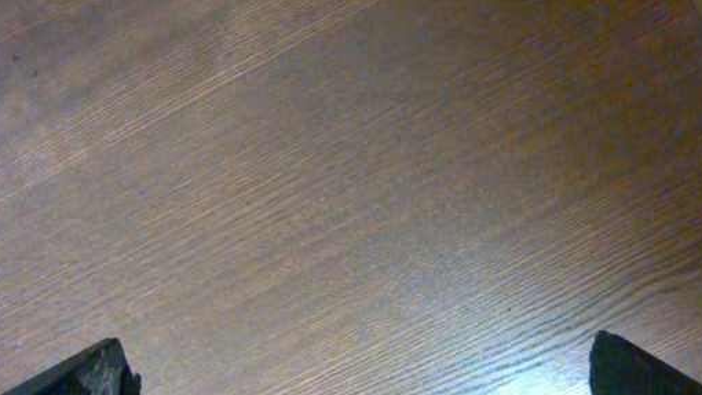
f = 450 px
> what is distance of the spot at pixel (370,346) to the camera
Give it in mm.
304mm
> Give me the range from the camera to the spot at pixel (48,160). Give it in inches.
12.4in
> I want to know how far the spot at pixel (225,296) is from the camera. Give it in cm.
30.7cm
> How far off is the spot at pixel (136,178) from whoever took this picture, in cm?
31.3cm
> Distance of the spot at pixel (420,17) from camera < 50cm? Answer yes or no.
yes
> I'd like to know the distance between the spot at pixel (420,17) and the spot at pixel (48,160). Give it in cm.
28.5cm
